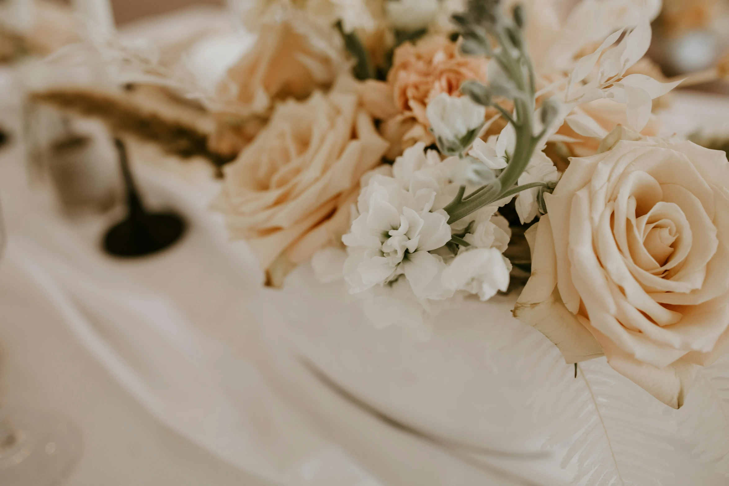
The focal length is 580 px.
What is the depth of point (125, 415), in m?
0.359
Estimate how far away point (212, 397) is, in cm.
36.9
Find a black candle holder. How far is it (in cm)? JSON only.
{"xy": [140, 221], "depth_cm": 51.3}
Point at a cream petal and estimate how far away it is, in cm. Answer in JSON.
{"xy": [550, 303], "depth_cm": 21.4}
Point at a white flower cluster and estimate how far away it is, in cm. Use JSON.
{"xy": [421, 242], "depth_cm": 21.5}
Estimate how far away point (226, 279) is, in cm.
47.4
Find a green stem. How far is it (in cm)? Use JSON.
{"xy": [508, 172], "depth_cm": 19.8}
